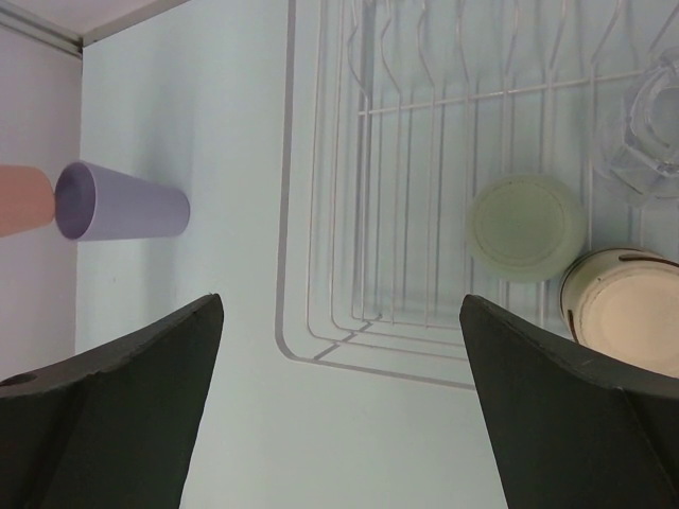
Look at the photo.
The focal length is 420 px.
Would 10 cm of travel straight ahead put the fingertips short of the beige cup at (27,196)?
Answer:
yes
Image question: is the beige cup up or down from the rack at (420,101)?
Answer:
down
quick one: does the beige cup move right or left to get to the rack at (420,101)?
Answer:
right
